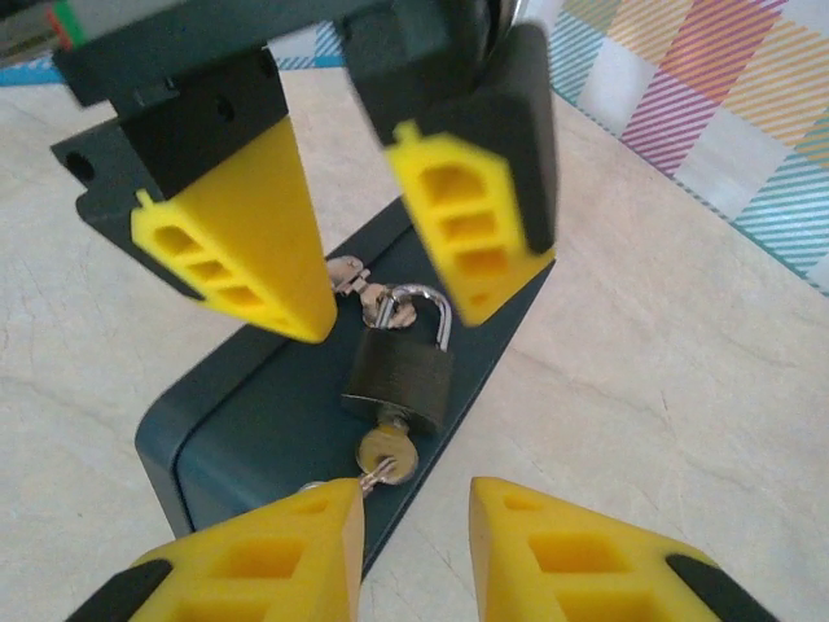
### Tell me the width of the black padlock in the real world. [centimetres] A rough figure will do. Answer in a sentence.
The black padlock measures 3 centimetres across.

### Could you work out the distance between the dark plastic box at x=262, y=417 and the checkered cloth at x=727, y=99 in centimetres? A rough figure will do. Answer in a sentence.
The dark plastic box at x=262, y=417 and the checkered cloth at x=727, y=99 sit about 58 centimetres from each other.

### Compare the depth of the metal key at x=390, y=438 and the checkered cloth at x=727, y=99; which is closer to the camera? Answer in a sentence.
Comparing the metal key at x=390, y=438 and the checkered cloth at x=727, y=99, the smaller distance from the camera belongs to the metal key.

